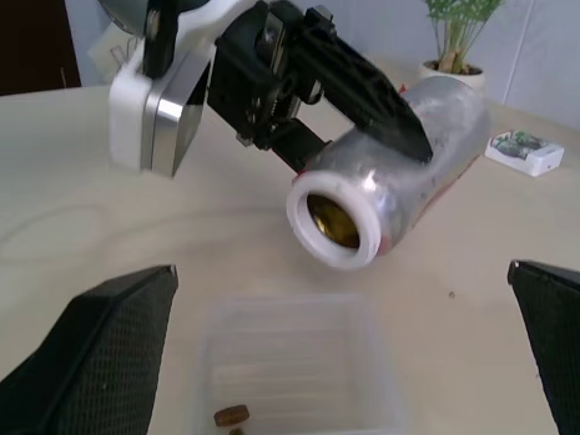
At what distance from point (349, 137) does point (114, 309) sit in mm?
179

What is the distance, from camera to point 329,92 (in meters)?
0.235

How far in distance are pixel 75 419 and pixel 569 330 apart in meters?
0.075

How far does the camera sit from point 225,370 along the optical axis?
0.289 metres

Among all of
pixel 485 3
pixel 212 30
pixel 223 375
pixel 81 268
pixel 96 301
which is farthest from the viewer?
pixel 485 3

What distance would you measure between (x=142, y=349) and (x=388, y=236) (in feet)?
0.508

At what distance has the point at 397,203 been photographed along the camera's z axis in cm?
22.0

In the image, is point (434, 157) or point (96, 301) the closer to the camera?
point (96, 301)

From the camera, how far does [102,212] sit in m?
0.438

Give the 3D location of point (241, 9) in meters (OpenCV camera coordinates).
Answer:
(-0.022, -0.095, 0.229)

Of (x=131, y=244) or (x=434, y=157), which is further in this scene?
(x=131, y=244)

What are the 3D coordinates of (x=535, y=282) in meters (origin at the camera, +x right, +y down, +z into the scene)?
(0.047, 0.012, 0.091)

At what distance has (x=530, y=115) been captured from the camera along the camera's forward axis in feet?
2.472

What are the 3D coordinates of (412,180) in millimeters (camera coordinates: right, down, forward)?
(57, -17, 227)

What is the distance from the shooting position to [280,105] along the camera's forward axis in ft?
0.872

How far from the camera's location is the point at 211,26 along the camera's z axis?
22.1 cm

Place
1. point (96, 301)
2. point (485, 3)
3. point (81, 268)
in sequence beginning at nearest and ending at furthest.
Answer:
point (96, 301)
point (81, 268)
point (485, 3)

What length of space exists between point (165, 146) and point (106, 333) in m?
0.147

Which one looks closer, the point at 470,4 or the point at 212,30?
the point at 212,30

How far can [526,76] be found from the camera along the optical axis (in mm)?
755

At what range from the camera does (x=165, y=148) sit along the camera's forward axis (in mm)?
208

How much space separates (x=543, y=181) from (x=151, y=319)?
563 millimetres
